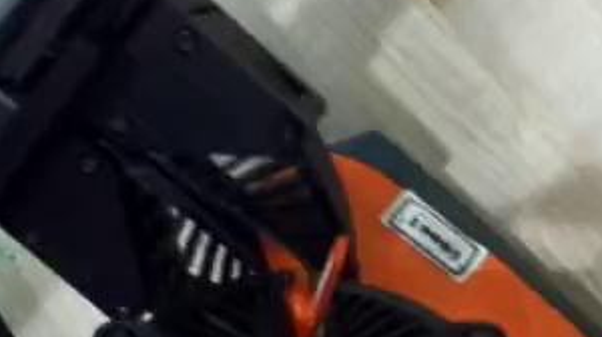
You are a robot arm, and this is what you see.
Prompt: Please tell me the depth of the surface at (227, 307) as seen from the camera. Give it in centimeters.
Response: 15.9 cm

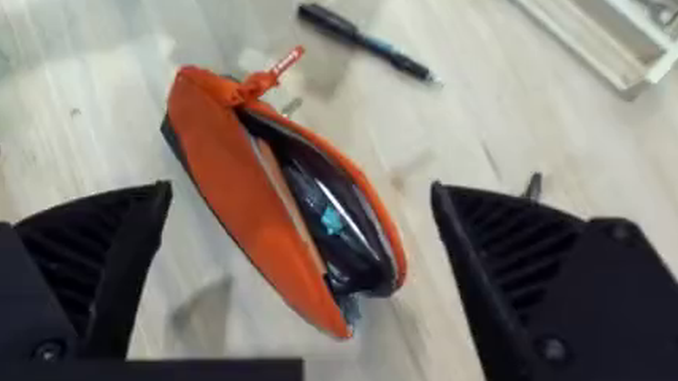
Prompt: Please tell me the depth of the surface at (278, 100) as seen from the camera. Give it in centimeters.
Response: 49.8 cm

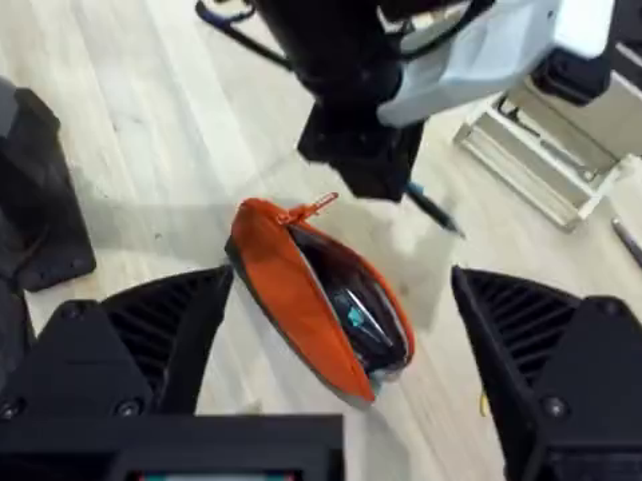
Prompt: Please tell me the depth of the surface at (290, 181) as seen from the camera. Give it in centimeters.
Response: 58.6 cm

